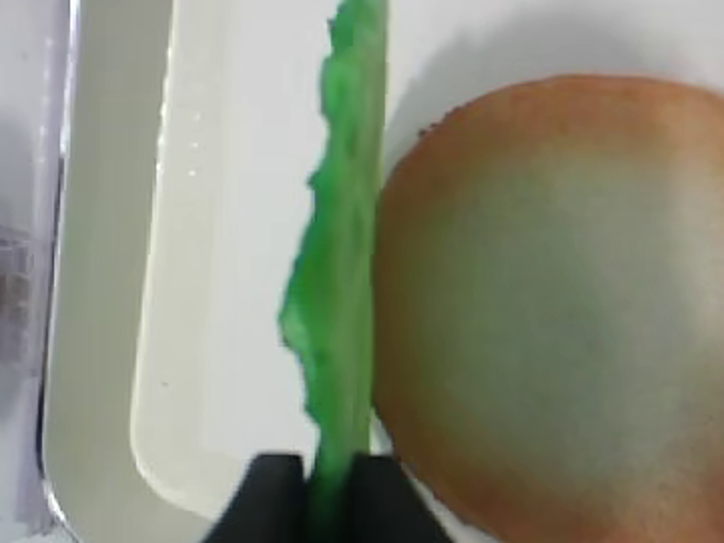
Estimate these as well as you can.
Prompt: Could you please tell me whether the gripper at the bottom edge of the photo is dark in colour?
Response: Yes, the gripper is dark.

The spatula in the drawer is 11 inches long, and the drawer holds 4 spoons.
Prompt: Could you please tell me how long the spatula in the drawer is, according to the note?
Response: 11 inches

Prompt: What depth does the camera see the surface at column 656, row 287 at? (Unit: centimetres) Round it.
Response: Somewhere near 18 centimeters.

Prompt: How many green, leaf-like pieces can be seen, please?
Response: There is one green, leaf-like piece.

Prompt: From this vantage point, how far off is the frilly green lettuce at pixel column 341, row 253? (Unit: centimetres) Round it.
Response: Maybe 11 centimeters.

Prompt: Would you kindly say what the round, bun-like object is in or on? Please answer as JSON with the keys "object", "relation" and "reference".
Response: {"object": "round bun-like object", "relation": "in", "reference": "pale tray"}

